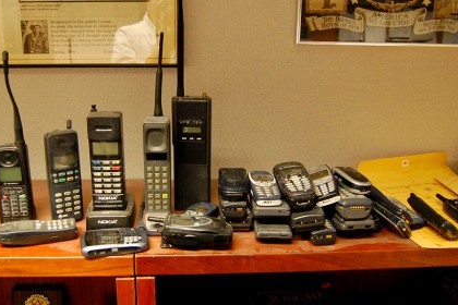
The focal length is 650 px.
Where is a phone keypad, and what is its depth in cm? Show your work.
Pixel: (157, 187)
Edges: (156, 165), (159, 209)
Size in pixels = sqrt((159 - 156)**2 + (209 - 165)**2) = 44 px
Real size ~ 7.4 cm
Depth = focal length * real size / size in pixels = 650 * 7.4 / 44 = 109.3 cm
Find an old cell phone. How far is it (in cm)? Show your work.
Pixel: (156, 153)
Edges: (149, 227), (160, 33)
Size in pixels = sqrt((160 - 149)**2 + (227 - 33)**2) = 194 px
Real size ~ 31.7 cm
Depth = focal length * real size / size in pixels = 650 * 31.7 / 194 = 106.2 cm
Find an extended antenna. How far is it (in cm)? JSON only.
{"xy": [180, 44], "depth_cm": 122.1}
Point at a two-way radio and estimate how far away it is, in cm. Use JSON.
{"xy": [189, 135], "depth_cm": 110.0}
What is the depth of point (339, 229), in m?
1.06
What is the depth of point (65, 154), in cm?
106.7
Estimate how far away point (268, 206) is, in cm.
105.8
